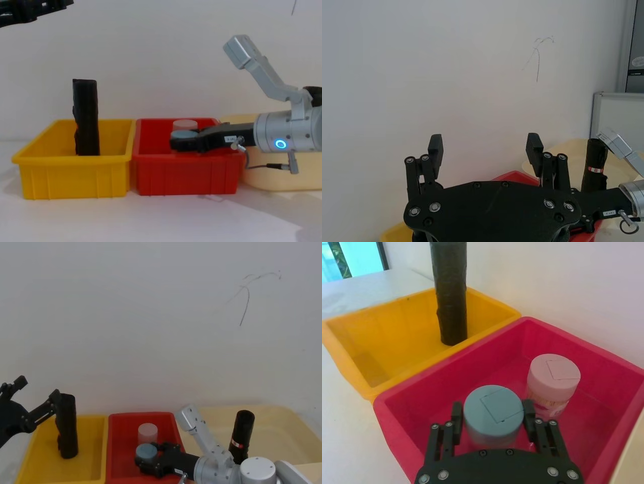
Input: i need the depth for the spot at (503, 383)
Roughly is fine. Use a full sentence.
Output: Relative to the camera, the spot at (503, 383) sits at a depth of 29 centimeters.
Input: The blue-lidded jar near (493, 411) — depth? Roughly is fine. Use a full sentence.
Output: The distance between the camera and the blue-lidded jar near (493, 411) comes out to 16 centimeters.
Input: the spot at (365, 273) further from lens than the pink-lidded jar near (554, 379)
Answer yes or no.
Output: yes
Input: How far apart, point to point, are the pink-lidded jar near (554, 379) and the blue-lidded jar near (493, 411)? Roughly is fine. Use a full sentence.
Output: Between the pink-lidded jar near (554, 379) and the blue-lidded jar near (493, 411), the distance is 7 centimeters.
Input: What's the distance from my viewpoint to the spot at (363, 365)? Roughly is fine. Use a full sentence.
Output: The estimated depth of the spot at (363, 365) from the camera is 31 centimeters.
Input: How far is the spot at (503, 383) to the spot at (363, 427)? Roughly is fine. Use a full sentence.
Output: Taking depth into account, the spot at (503, 383) and the spot at (363, 427) are 19 centimeters apart.
